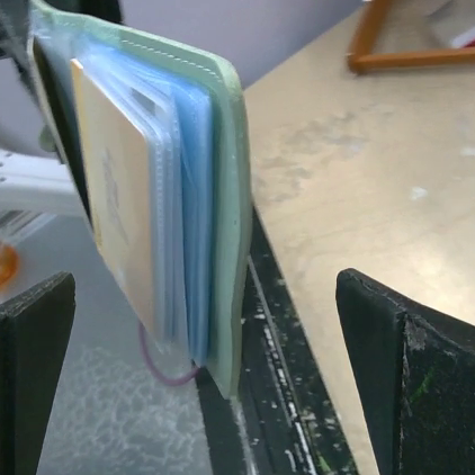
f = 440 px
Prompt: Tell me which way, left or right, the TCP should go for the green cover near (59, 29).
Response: left

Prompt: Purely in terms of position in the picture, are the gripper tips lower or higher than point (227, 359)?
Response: higher

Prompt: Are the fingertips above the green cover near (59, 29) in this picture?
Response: no

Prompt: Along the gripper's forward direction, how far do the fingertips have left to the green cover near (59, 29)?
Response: 6.3 cm

